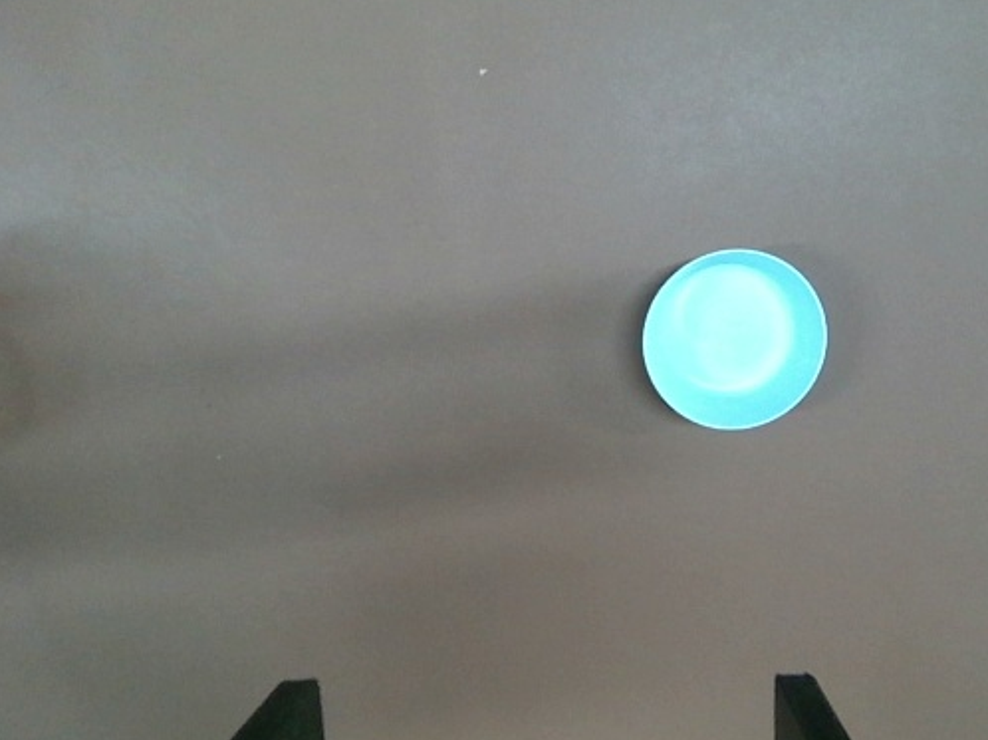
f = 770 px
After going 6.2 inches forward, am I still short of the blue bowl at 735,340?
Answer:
Yes
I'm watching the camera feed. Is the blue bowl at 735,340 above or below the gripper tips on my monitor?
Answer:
In the photo, the blue bowl at 735,340 is above the gripper tips.
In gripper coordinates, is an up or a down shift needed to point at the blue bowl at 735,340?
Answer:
Shift up.
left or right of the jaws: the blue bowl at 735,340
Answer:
Right, judging by the image.
